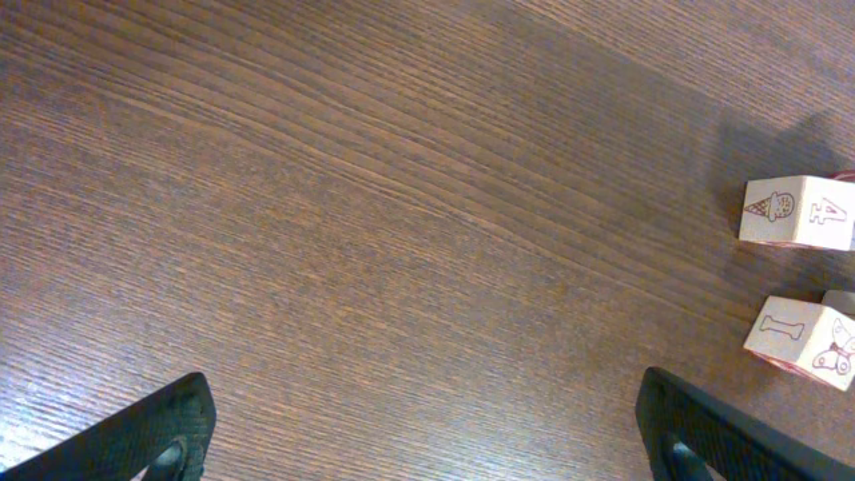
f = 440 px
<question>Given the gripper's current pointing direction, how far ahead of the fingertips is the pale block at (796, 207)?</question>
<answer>10.7 cm</answer>
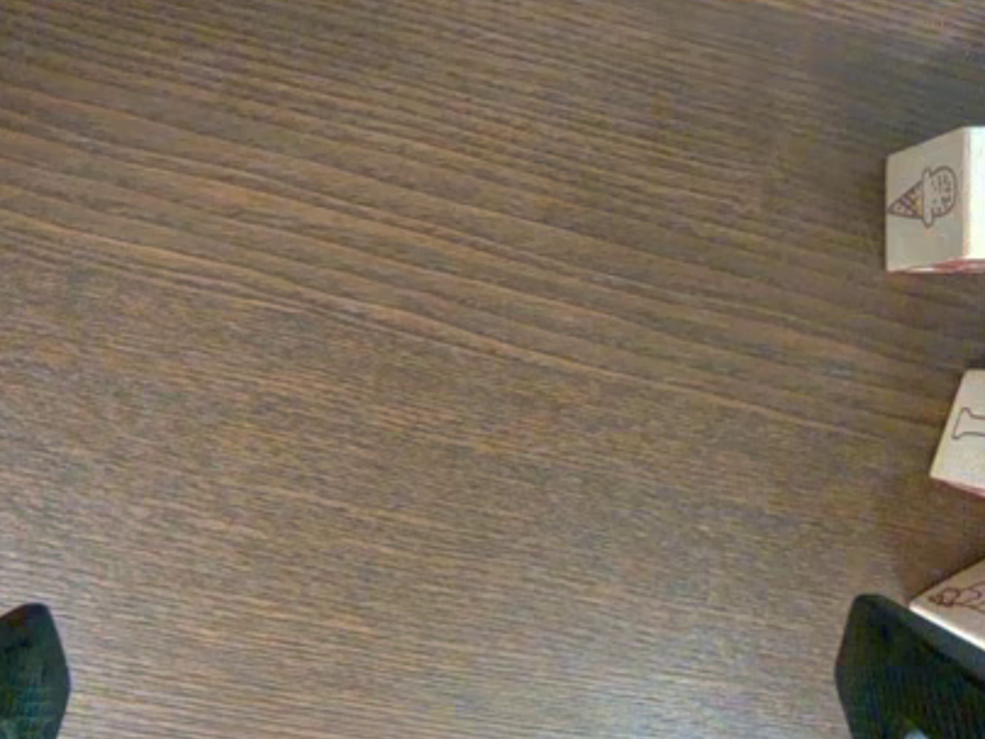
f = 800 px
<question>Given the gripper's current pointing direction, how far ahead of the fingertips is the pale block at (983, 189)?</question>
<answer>10.7 cm</answer>
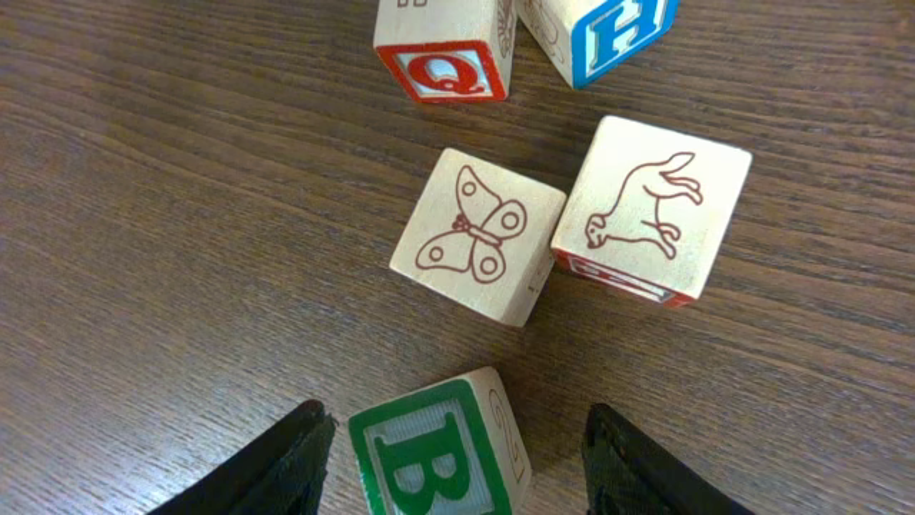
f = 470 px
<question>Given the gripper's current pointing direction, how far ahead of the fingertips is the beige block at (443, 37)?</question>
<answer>4.9 cm</answer>
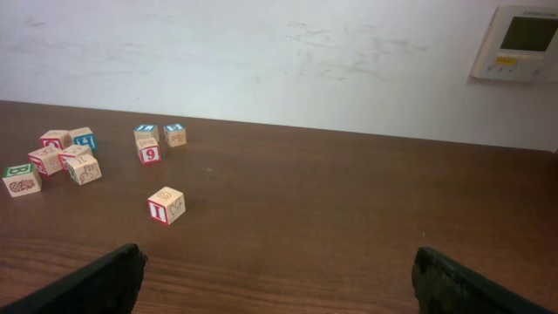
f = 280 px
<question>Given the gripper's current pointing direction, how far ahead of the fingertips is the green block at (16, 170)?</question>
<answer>25.2 cm</answer>
